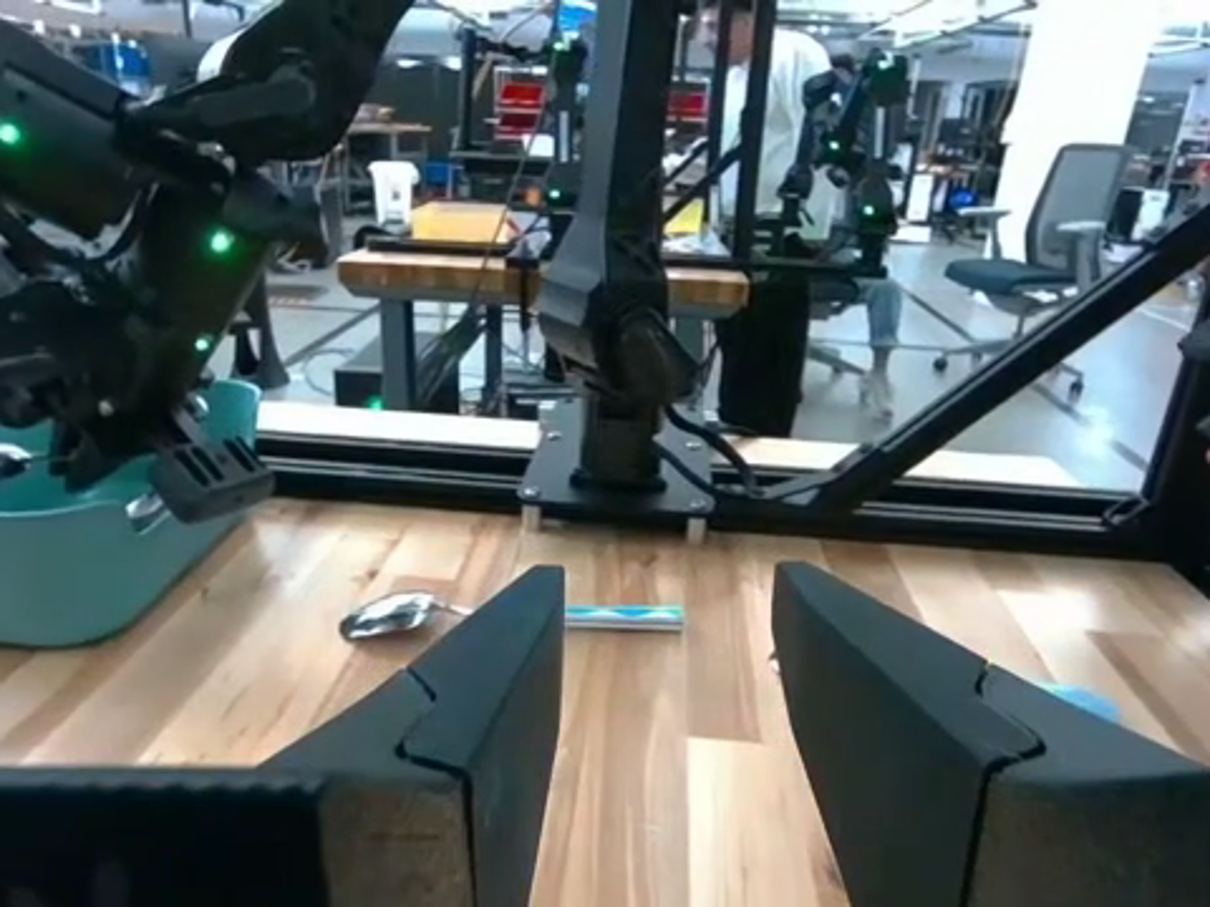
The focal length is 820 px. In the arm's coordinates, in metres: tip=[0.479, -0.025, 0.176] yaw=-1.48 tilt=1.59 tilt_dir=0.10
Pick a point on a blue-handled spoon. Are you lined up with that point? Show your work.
Blue-handled spoon: at (399, 613)
Where the gripper would land if it went straight down: below the picture
Offset right in the picture ≈ -0.109 m
Offset up in the picture ≈ 0.272 m
Picture right, in the arm's axes = (cos(yaw), sin(yaw)) = (cos(-1.48), sin(-1.48)) = (0.091, -0.996)
Picture up, in the arm's axes = (-sin(yaw), cos(yaw)) = (0.996, 0.091)
Move = offset right × picture right + offset up × picture up = -0.109 × (0.091, -0.996) + 0.272 × (0.996, 0.091) = (0.261, 0.133) m
Goal = tip + move = (0.479, -0.025) + (0.261, 0.133) = (0.740, 0.108) m
Distance to move = √(0.261² + 0.133²) = 0.293 m
Lined up (within 0.02 m)? 0.293 ≥ 0.02, so no
